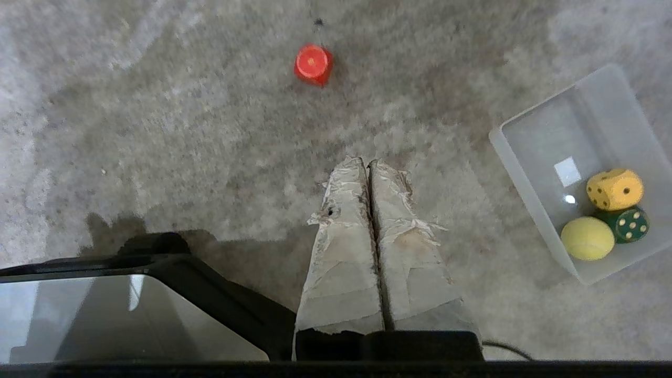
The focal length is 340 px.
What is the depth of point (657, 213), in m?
0.503
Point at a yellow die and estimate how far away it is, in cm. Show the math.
Pixel: (614, 189)
Edges: (609, 170), (620, 210)
Span in the image = √((620 - 609)² + (210 - 170)²) = 41 px
Real span ≈ 6.1 cm
Distance = focal length · real span / span in the image = 340 · 6.1 / 41 = 50.6 cm
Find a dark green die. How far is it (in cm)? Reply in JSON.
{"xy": [628, 223], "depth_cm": 49.3}
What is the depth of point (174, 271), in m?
0.362
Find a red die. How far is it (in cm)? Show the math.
Pixel: (313, 64)
Edges: (295, 58), (331, 70)
Span in the image = √((331 - 295)² + (70 - 58)²) = 38 px
Real span ≈ 5.7 cm
Distance = focal length · real span / span in the image = 340 · 5.7 / 38 = 51.0 cm
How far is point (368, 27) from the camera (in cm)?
55.0
